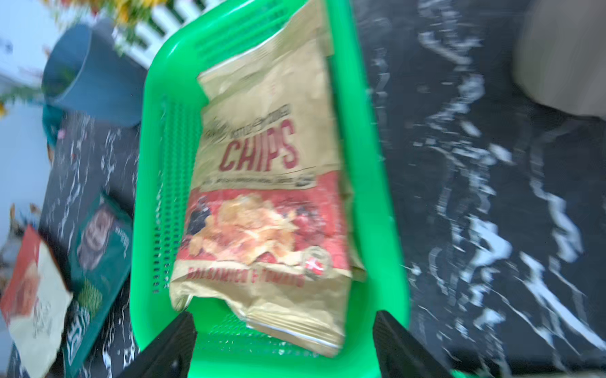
Q: Is the gap between the camera and the green basket at column 367, row 161 smaller than 10 inches? (Y/N)
A: Y.
Q: I'd like the distance from the camera to the surface at column 481, row 368.
A: 8.4 inches.
Q: Tell me how far into the scene the surface at column 457, row 213 sits, measured from the camera.
A: 9.6 inches.
